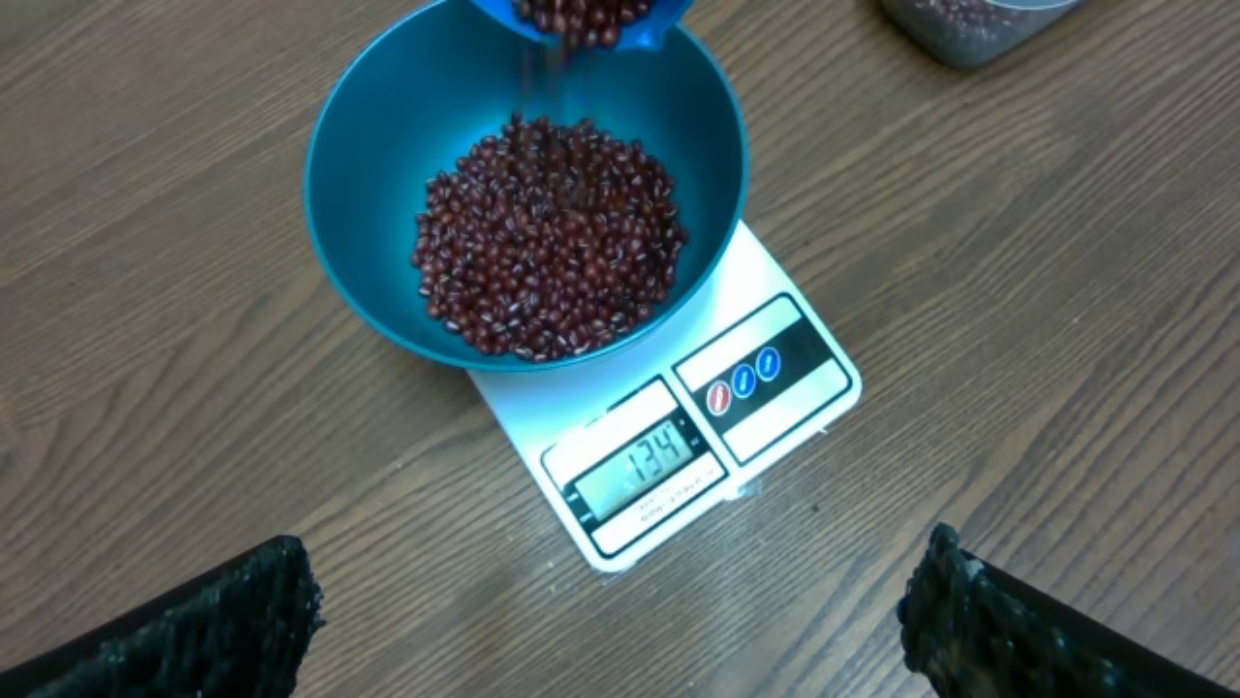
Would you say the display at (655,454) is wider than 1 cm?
yep
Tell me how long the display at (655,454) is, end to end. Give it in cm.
Approximately 5.3 cm.
